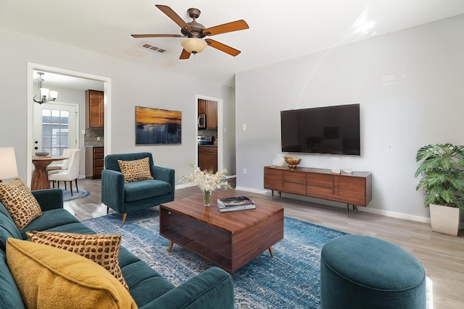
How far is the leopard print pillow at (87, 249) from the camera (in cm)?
82.5
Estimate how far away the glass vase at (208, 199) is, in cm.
230.1
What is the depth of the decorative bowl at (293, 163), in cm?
397.3
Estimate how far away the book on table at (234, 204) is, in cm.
219.2
